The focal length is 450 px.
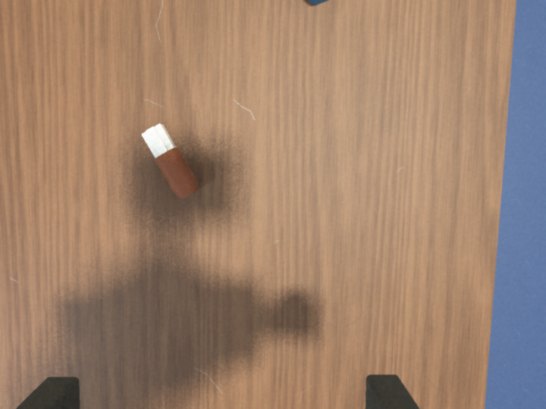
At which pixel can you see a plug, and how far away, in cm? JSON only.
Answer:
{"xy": [171, 161], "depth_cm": 24.3}

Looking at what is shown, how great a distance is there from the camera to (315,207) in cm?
25.6

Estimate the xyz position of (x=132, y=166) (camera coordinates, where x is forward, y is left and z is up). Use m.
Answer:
(0.255, 0.079, 0.022)

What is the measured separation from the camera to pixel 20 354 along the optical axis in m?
0.268

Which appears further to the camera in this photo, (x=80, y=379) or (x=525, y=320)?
(x=525, y=320)

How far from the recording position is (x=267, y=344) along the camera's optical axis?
26.4 cm

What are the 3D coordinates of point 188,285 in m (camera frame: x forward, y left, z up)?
(0.262, 0.049, -0.047)

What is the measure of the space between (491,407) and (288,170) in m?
0.879

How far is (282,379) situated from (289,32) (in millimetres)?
197

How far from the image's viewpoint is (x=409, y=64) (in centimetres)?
24.7

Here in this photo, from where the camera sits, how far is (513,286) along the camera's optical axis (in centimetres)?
87.3

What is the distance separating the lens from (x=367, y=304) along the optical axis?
26.1 centimetres

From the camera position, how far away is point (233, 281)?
0.261 meters

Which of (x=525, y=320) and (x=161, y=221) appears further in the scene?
(x=525, y=320)

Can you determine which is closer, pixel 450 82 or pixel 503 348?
pixel 450 82

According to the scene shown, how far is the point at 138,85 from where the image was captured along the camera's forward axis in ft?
0.823

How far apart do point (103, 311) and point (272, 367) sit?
104mm

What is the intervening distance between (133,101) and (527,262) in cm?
85.3
